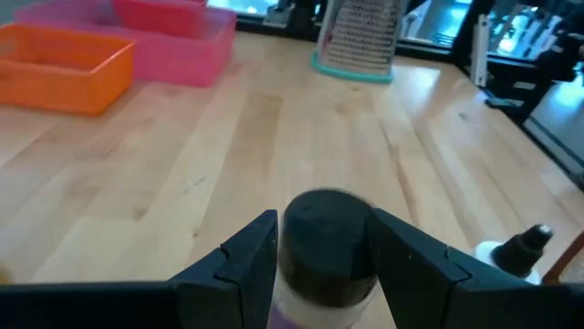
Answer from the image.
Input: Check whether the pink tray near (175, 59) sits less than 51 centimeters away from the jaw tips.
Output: yes
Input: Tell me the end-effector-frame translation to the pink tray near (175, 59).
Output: left by 17.0 centimeters, up by 5.6 centimeters and forward by 32.1 centimeters
